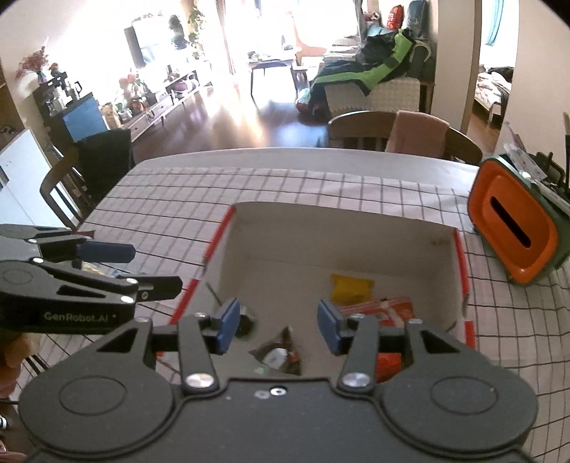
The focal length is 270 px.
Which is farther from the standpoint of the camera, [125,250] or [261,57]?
[261,57]

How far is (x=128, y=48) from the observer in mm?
2207

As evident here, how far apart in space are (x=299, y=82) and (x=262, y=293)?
369.9cm

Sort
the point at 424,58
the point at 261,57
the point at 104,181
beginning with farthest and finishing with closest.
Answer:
the point at 261,57, the point at 424,58, the point at 104,181

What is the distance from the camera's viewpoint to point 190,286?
0.826 ft

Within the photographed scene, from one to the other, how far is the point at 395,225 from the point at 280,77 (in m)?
3.813

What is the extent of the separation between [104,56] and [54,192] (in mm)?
2328

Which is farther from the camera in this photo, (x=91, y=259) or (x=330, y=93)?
(x=330, y=93)

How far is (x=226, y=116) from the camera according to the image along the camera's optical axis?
2.854 m

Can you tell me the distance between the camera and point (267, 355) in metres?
0.258

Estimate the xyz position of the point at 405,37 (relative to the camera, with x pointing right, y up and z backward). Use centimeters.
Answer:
(86.6, 142.2, -124.9)

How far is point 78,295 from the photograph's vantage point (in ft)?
0.343

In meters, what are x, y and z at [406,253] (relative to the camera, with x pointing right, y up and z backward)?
(0.158, -0.012, -0.303)

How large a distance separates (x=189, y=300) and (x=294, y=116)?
2730mm

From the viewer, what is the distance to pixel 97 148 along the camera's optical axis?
3.211 ft

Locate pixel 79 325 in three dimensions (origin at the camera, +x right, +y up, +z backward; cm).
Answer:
(-9.7, -4.0, -9.7)

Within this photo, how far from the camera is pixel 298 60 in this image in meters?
3.406

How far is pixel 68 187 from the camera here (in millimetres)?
1667

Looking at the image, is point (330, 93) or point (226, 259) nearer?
point (226, 259)

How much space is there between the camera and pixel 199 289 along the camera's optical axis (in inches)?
10.25

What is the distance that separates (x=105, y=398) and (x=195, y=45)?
189.81 inches

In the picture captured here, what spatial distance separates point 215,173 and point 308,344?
42.8 centimetres

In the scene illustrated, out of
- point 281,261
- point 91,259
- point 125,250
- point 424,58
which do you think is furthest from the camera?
point 424,58
